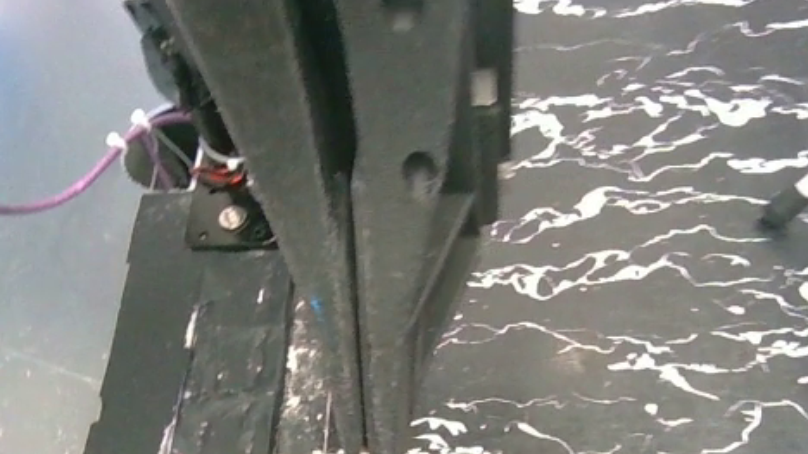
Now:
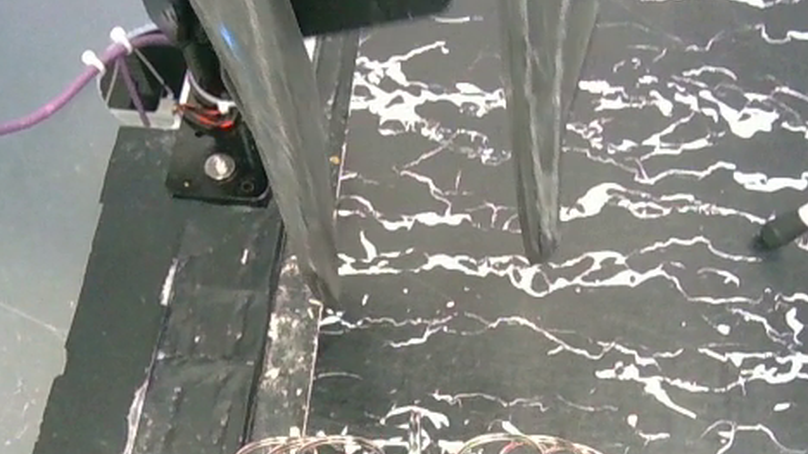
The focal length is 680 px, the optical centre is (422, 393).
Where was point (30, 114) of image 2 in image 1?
[63, 195]
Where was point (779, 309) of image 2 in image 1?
[792, 284]
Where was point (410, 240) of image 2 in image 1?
hidden
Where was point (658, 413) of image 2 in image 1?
[677, 399]
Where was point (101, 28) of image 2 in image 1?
[122, 114]
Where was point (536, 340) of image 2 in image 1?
[545, 342]
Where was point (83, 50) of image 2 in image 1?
[108, 133]
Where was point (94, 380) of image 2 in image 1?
[127, 423]
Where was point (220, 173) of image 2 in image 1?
[233, 223]
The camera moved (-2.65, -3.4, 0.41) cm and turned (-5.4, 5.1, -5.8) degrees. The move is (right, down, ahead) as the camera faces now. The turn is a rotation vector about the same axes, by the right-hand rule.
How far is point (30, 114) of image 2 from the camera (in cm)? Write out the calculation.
Match in image 1: (63, 195)
Lens distortion: small
Corrected for the turn = (63, 195) rotated by (5.4, -5.1, 5.8) degrees = (-6, 68)
Parallax in y = 68 − 114 = -46 px
Pixels from centre = 68 − 393 = -325 px
Depth = (focal length × move down − pixels from centre × move ahead) / parallax = (680 × (-3.4) − (-325) × 0.41) / (-46) = (-2312 − (-133.25)) / (-46) = -2178.75 / (-46) = 47.4 cm
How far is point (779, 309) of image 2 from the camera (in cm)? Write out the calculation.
Match in image 1: (792, 284)
Lens distortion: small
Corrected for the turn = (792, 284) rotated by (5.4, -5.1, 5.8) degrees = (734, 258)
Parallax in y = 258 − 309 = -51 px
Pixels from centre = 258 − 393 = -135 px
Depth = (focal length × move down − pixels from centre × move ahead) / parallax = (680 × (-3.4) − (-135) × 0.41) / (-51) = (-2312 − (-55.35)) / (-51) = -2256.65 / (-51) = 44.2 cm
